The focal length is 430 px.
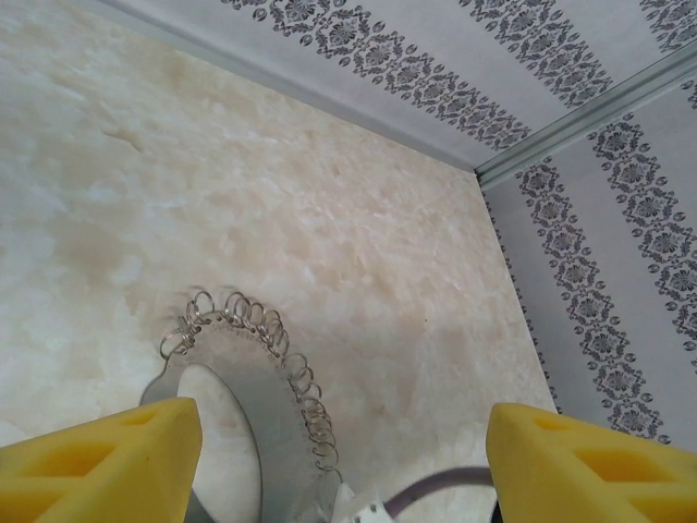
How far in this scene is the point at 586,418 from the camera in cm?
69.2

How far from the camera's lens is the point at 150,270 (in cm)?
29.5

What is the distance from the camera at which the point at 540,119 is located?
719 mm

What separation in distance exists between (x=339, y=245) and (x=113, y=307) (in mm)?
228

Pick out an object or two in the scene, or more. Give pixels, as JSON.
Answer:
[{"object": "keyring", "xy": [294, 365]}]

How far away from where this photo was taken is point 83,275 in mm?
264

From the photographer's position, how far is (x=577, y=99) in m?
0.69

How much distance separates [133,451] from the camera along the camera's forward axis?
0.07 meters

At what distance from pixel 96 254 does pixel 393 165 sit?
40.2cm

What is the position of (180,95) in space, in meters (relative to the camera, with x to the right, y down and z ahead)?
(-0.140, -0.148, 0.371)

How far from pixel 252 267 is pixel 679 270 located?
2.060 feet

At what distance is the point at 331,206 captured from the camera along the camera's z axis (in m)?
0.46

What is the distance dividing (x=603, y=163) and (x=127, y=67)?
70.6 cm

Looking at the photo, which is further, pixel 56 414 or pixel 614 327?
pixel 614 327

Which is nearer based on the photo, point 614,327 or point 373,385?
point 373,385

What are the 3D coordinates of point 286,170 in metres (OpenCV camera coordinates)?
(-0.054, -0.094, 0.429)

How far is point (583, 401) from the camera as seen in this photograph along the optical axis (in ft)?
2.29

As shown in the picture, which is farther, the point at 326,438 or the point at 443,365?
the point at 443,365
